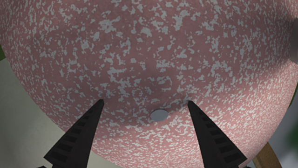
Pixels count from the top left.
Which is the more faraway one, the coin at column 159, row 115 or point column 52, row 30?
The coin at column 159, row 115.
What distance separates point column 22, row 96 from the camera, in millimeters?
About 257 millimeters.
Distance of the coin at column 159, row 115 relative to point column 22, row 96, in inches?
About 22 inches.
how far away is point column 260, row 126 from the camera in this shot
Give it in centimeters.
About 17 centimeters.
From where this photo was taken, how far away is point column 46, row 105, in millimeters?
About 112 millimeters.
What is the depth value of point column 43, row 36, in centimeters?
About 7 centimeters.
